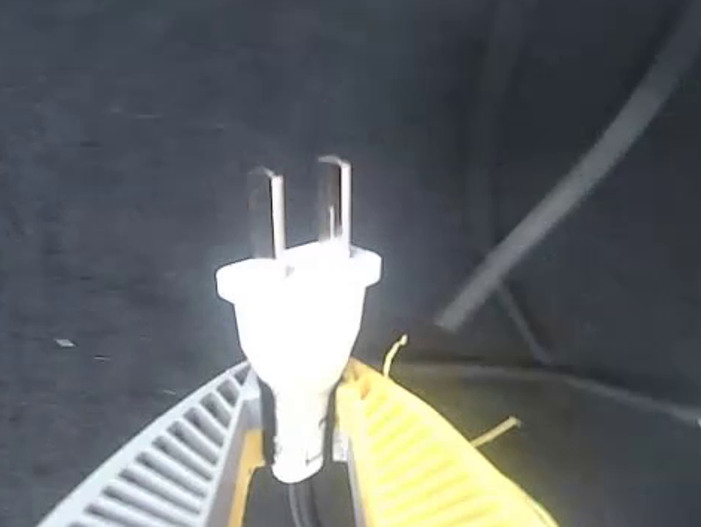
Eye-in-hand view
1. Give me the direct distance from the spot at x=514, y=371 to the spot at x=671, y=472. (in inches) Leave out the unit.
2.7
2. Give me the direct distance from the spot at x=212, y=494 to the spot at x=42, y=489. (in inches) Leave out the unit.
6.0
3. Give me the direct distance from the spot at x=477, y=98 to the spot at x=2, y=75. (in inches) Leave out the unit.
4.4
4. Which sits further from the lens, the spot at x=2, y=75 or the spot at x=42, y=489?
spot at x=42, y=489
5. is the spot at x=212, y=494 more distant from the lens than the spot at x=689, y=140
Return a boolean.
false
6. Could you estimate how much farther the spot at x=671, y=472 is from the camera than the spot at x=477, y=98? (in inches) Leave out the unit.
2.1
